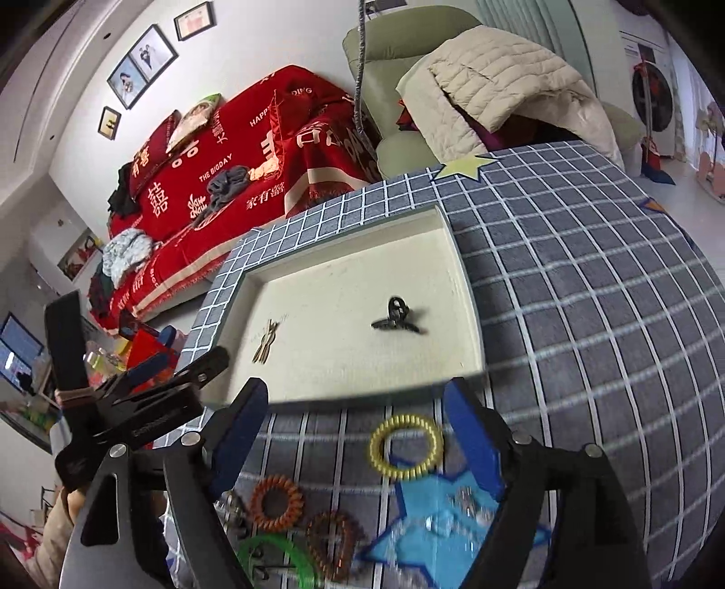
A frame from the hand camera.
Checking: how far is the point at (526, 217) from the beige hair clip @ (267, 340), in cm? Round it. About 34 cm.
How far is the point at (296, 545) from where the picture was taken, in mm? About 160 mm.
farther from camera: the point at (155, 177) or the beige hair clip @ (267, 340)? The point at (155, 177).
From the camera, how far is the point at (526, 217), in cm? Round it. About 27 cm.
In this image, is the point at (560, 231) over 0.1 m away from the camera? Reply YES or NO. YES.
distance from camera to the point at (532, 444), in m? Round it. About 0.07 m.
